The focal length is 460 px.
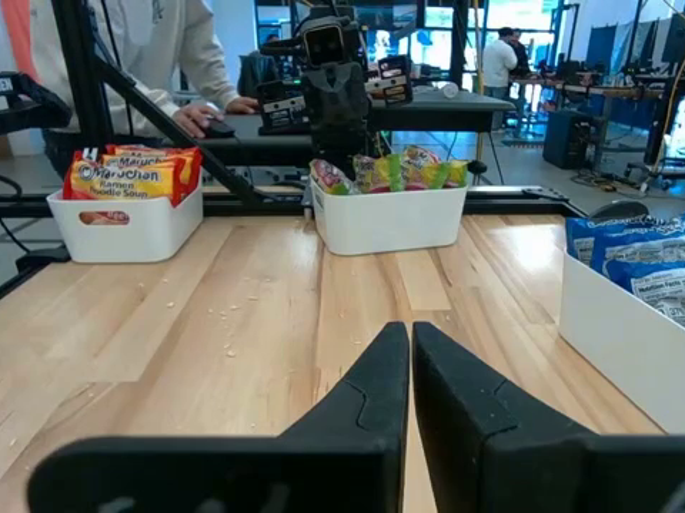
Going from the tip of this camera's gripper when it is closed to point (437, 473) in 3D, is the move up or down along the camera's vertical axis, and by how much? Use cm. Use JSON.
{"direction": "down", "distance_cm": 2.0}

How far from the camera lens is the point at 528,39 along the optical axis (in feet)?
14.161

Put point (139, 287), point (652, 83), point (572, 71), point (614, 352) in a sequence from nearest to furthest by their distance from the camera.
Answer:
point (614, 352) < point (139, 287) < point (652, 83) < point (572, 71)

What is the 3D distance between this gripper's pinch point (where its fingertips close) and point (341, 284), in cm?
41.2

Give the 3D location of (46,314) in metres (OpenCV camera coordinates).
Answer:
(-0.291, 0.057, 0.467)

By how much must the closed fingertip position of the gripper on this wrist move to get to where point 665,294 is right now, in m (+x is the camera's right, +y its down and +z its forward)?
(0.215, 0.008, 0.207)

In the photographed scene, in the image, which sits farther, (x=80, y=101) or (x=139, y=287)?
(x=80, y=101)

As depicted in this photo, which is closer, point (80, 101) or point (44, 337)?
point (44, 337)

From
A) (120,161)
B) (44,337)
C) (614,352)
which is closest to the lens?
(614,352)

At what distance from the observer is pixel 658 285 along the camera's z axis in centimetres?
31.6

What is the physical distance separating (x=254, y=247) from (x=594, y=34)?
4.709 metres

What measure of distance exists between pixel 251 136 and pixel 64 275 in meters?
0.444

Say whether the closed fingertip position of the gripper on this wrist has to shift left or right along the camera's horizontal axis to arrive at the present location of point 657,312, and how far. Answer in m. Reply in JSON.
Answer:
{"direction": "right", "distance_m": 0.193}

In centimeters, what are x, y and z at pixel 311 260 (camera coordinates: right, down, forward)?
(-3.8, 0.5, 58.4)

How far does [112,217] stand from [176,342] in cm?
21.4

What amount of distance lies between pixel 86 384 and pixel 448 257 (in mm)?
414

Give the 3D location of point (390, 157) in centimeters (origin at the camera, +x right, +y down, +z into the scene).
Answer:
(6.0, -12.3, 57.2)

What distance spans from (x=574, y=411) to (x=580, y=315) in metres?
0.090

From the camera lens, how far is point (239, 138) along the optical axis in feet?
2.813

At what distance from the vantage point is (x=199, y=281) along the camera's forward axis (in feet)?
1.748

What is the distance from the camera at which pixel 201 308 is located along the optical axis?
0.474 m

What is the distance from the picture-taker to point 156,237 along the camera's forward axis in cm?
56.9

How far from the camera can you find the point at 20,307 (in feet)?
1.583

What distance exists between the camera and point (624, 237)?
1.149ft

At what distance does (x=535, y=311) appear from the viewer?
1.497ft

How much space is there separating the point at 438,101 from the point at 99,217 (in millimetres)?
744

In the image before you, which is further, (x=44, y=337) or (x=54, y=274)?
(x=54, y=274)
